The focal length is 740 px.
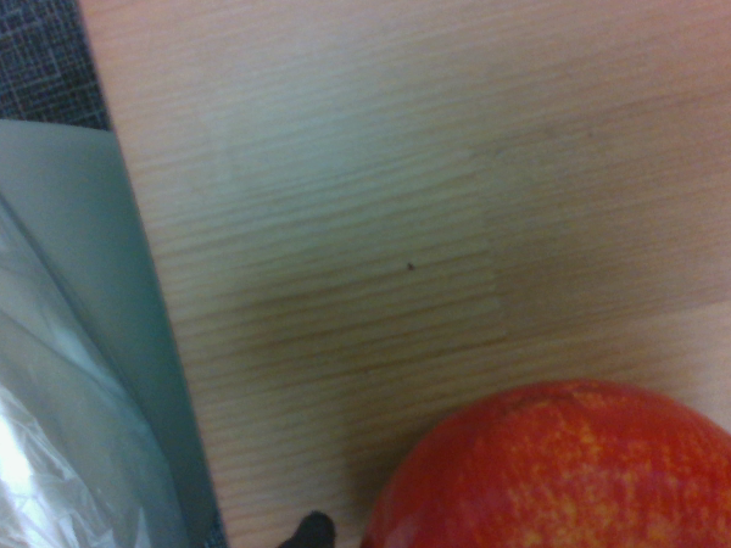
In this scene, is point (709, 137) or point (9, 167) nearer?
point (709, 137)

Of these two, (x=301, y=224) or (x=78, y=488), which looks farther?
(x=78, y=488)

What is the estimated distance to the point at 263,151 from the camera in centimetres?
14.6

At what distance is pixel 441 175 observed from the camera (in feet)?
0.480

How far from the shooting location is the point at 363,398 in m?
0.155

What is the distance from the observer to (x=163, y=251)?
0.494 feet

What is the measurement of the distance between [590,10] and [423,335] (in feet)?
0.232

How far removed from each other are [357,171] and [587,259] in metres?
0.049

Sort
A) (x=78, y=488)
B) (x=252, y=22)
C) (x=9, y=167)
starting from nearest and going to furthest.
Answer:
(x=252, y=22) → (x=78, y=488) → (x=9, y=167)

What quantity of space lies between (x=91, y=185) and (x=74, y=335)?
141 mm

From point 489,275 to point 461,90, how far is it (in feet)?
0.122

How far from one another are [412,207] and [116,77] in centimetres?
6.3

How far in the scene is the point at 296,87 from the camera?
144 mm

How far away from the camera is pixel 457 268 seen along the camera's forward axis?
5.89 inches

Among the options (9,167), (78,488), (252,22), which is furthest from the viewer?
(9,167)

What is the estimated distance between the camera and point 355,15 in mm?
141

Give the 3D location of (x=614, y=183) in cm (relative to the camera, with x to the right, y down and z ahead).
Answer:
(4.9, -1.8, 14.6)

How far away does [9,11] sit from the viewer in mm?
599

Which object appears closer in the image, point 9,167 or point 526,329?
point 526,329

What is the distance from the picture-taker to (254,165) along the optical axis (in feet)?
0.482

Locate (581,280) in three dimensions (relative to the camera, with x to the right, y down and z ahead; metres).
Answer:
(0.044, 0.001, 0.150)

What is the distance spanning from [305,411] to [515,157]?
6.8 centimetres

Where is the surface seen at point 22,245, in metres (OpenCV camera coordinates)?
(-0.133, -0.011, 0.289)
